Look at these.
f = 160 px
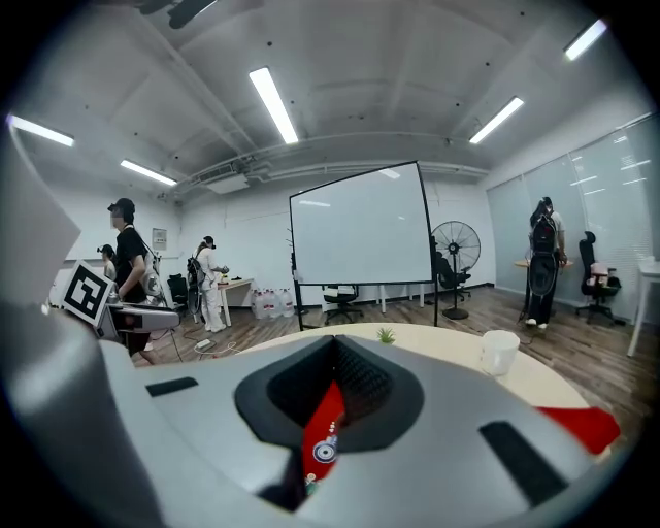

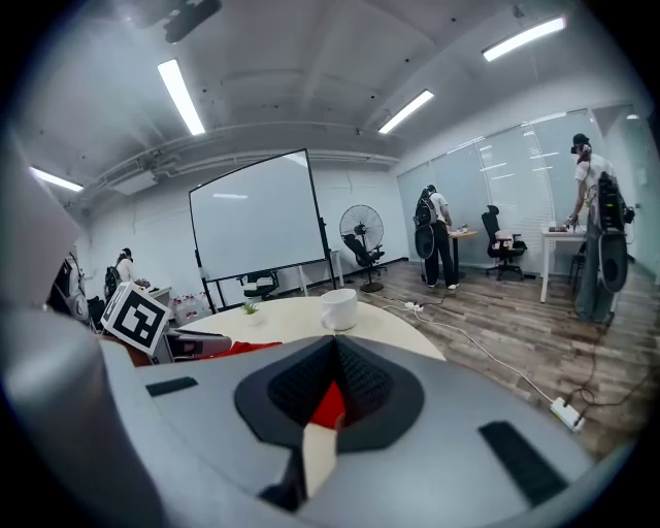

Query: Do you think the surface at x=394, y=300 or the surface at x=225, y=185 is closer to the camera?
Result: surface at x=225, y=185
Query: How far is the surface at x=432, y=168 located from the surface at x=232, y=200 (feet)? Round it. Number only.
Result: 12
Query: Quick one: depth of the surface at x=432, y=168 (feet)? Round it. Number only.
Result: 9
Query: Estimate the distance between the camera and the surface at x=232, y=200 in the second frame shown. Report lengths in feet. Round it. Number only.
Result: 4
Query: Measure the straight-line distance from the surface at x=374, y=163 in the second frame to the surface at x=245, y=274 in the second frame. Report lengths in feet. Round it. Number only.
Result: 14
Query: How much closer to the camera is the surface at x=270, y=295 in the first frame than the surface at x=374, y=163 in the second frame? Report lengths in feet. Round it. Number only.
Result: 3
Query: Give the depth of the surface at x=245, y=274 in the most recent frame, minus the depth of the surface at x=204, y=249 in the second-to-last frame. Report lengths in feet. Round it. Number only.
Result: -3
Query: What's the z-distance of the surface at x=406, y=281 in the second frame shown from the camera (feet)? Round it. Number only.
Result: 9
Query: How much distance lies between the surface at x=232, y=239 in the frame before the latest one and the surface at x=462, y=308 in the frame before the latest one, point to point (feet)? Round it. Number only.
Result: 16
